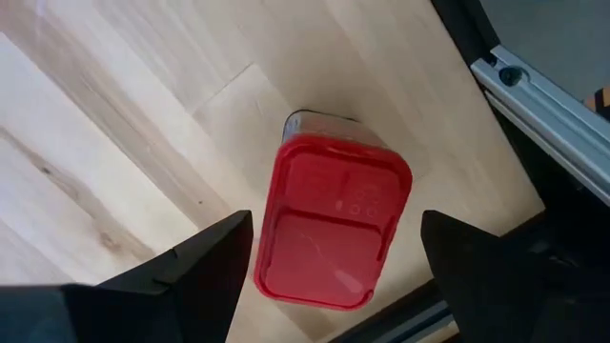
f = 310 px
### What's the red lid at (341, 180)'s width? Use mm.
My estimate is 46 mm.

